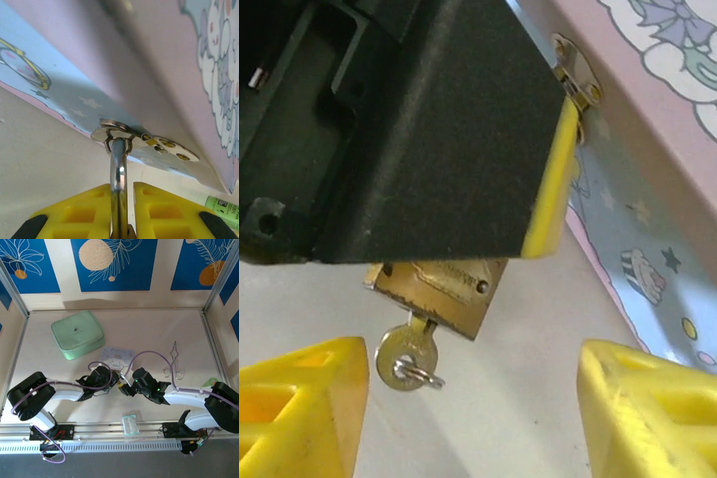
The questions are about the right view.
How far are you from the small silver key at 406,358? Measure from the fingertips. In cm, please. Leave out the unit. 1.6
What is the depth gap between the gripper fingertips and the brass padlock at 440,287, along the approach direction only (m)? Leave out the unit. 0.013
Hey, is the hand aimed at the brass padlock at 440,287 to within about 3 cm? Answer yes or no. yes
